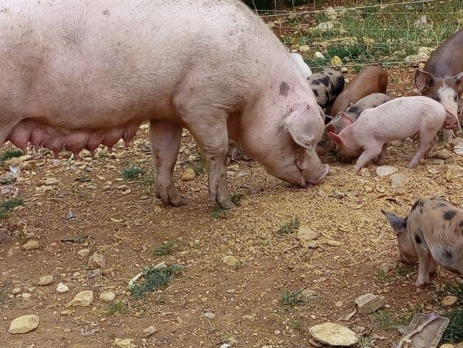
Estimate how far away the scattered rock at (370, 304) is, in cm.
426.6
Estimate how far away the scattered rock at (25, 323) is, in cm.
440.6
